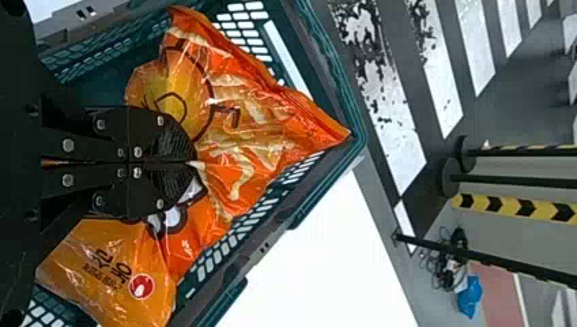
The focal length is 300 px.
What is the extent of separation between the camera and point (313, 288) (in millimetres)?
462

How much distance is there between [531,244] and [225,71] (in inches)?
106.37

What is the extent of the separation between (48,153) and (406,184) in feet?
6.900

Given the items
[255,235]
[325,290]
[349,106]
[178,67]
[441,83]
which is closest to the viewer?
[178,67]

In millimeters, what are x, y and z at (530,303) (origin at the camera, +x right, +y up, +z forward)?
(3138, -1836, 3807)

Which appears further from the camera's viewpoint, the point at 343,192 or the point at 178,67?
the point at 343,192

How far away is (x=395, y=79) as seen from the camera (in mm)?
1911

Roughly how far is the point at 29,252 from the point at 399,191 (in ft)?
6.677

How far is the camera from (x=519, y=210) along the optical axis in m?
2.083

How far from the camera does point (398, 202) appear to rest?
1.957 metres

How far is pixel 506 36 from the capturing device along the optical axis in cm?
322.5

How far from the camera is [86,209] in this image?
6.23 inches

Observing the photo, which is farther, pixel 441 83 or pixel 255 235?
pixel 441 83

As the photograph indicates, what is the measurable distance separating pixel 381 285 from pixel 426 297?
201.2cm

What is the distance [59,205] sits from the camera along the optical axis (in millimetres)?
146

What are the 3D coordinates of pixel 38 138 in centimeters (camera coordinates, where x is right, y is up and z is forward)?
(-10.4, 1.0, 12.2)

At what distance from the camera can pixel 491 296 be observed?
120.05 inches

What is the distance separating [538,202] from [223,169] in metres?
2.530

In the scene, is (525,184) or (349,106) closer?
(349,106)

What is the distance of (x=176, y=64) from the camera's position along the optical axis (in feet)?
0.775

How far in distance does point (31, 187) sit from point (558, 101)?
6291 millimetres

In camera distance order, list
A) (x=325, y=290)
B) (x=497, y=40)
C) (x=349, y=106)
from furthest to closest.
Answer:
(x=497, y=40)
(x=325, y=290)
(x=349, y=106)

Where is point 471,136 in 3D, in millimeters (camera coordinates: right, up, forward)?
(1630, 225, 2615)
